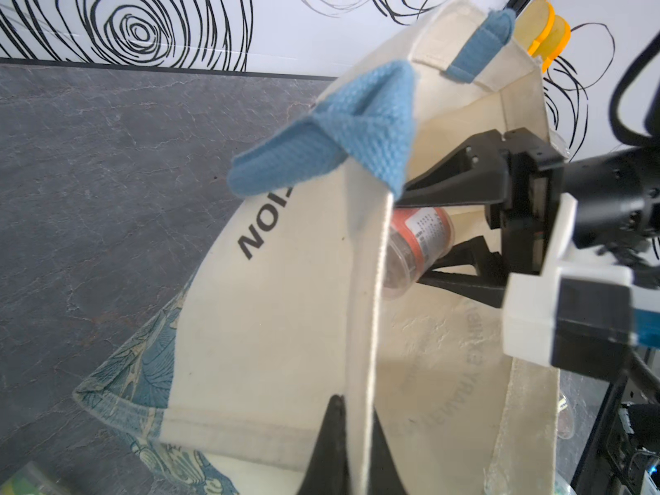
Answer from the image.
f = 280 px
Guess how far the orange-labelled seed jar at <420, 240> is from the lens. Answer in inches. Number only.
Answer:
7.6
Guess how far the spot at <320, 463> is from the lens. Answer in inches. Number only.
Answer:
2.5
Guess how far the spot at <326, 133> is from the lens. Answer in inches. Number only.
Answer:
3.0
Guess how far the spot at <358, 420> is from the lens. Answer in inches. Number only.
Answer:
2.6
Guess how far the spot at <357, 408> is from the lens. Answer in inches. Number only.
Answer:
2.7
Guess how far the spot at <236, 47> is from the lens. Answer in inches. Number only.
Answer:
17.9
